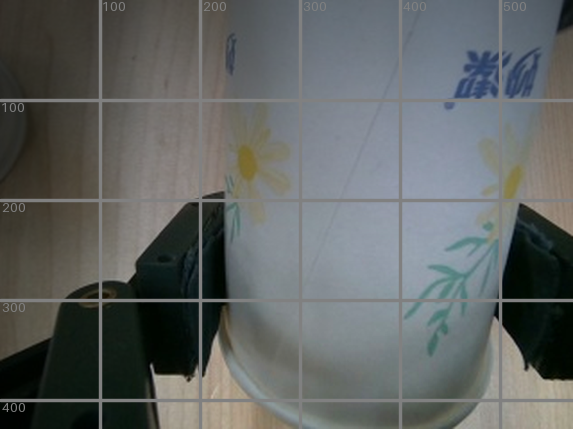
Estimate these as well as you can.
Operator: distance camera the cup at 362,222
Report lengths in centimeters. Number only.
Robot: 6.2
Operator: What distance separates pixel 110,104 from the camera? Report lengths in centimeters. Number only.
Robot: 15.8
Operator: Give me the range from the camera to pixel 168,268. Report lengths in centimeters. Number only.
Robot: 7.1
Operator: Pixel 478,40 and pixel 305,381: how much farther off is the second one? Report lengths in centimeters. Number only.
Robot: 2.3
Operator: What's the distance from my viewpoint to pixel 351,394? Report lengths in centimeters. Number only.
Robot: 7.3
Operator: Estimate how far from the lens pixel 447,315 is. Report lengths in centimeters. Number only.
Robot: 6.8
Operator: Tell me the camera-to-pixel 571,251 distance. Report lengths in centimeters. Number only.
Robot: 7.0
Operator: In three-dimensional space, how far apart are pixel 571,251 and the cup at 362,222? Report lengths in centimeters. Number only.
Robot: 4.3
